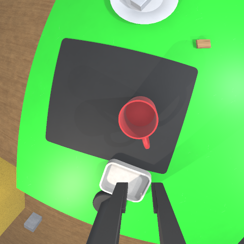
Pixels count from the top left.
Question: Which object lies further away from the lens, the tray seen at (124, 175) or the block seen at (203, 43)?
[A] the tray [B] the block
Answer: [A] the tray

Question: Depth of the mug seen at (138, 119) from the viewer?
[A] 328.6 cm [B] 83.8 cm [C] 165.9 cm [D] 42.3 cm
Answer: [D] 42.3 cm

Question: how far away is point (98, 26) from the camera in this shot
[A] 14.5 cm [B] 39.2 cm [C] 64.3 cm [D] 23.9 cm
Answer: [B] 39.2 cm

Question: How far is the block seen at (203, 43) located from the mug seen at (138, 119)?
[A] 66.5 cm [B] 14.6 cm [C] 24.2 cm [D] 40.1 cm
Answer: [C] 24.2 cm

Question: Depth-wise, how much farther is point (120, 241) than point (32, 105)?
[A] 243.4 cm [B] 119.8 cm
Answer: [B] 119.8 cm

